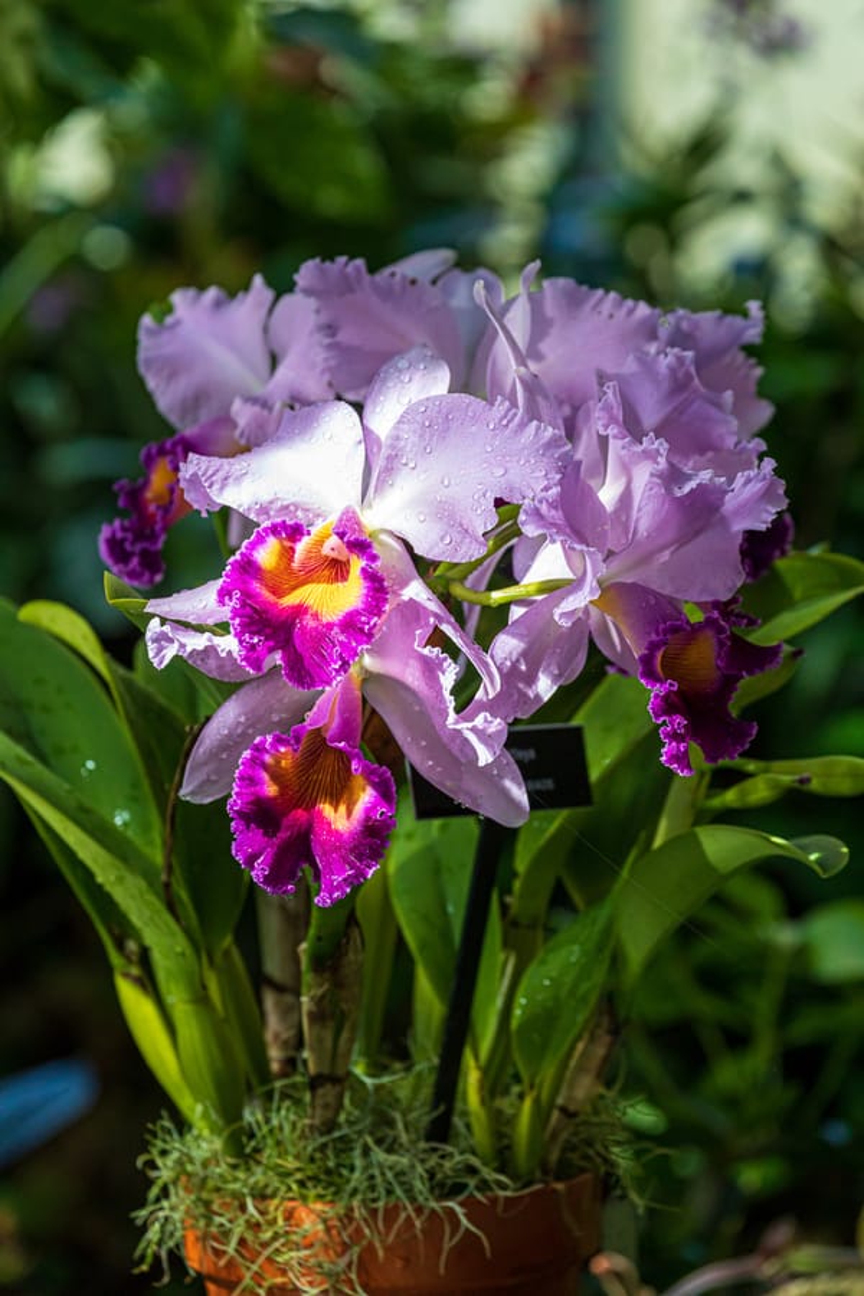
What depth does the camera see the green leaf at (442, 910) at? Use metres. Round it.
I'd estimate 0.97 metres.
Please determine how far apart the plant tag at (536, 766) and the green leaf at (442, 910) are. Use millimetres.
Just about 116 millimetres.
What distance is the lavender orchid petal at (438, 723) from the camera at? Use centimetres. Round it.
Roughly 83 centimetres from the viewpoint.
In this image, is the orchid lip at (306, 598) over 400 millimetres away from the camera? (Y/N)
Y
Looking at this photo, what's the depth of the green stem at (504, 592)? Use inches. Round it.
It's about 33 inches away.
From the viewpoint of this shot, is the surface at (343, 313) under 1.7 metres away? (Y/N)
Y
